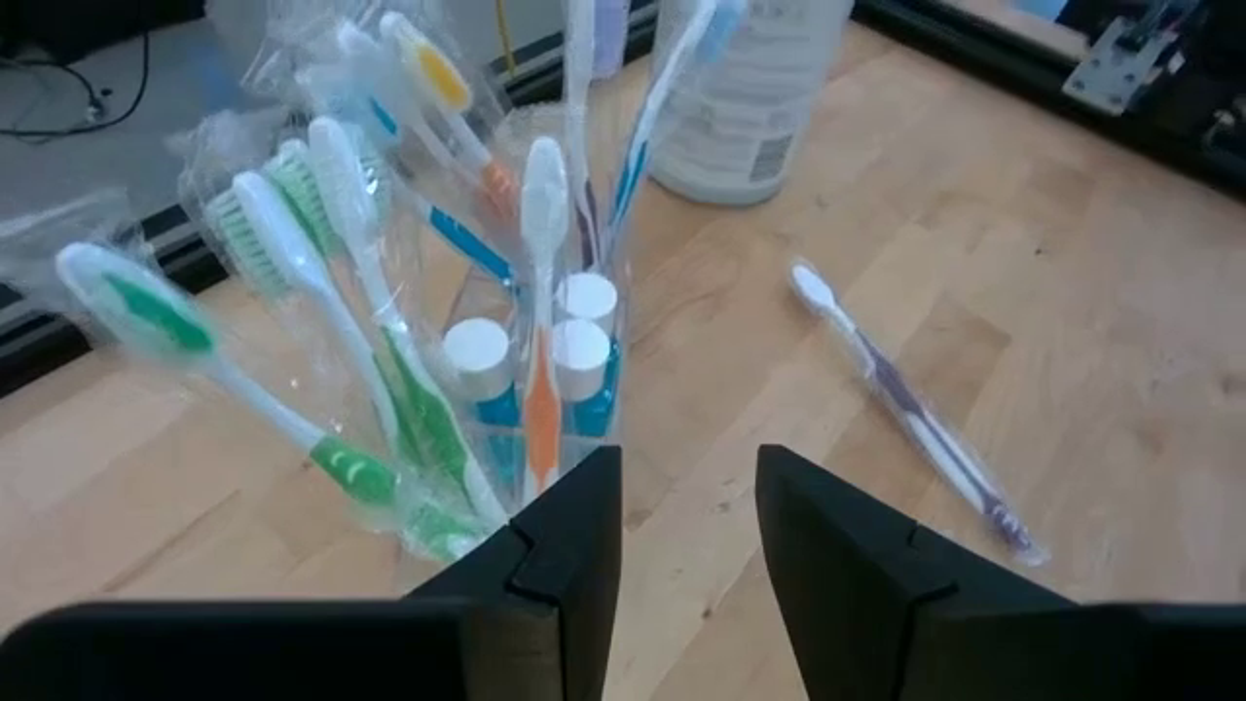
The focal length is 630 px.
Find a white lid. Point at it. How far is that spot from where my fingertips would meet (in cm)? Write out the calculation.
Where the fingertips would meet: at (686, 467), depth ~ 11.0 cm
White lid: at (477, 341), depth ~ 21.4 cm
Forward = object depth - fingertip depth = 21.4 - 11.0 = 10.4 cm
Right of the fingertips ~ -6.1 cm
Down from the fingertips ~ -2.4 cm
Total distance = sqrt(forward**2 + right**2 + down**2) = sqrt(10.4**2 + (-6.1)**2 + (-2.4)**2) = 12.3 cm
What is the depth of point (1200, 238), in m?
0.455
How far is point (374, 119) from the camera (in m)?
0.179
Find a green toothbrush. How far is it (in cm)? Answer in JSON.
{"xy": [145, 310], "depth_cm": 11.3}
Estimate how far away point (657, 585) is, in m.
0.267
